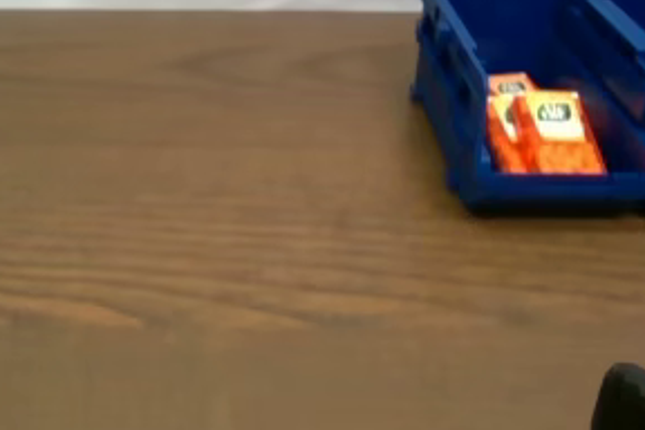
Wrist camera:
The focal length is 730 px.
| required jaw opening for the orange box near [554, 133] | 37 mm |
